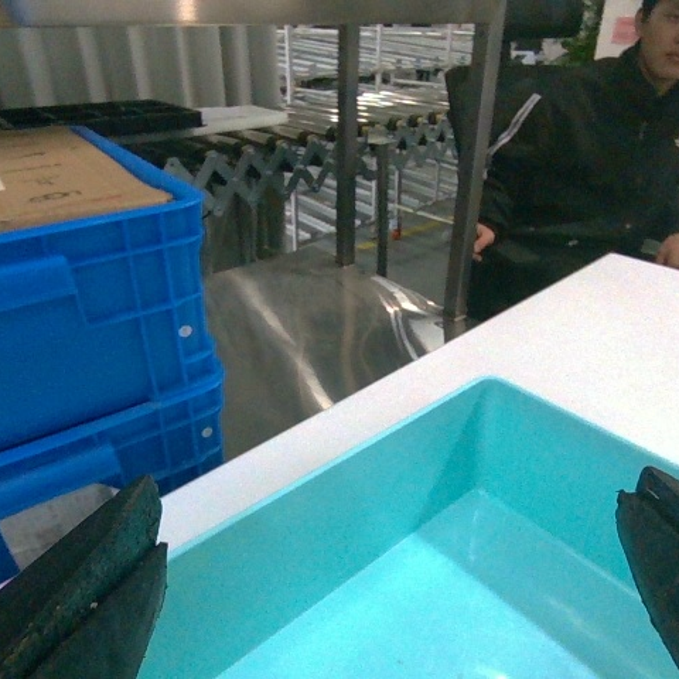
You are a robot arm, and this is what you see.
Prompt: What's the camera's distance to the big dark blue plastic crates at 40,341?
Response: 397 mm

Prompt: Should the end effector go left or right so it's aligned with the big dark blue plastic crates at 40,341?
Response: left

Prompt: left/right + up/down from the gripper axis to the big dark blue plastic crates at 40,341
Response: 222 mm left, 124 mm down

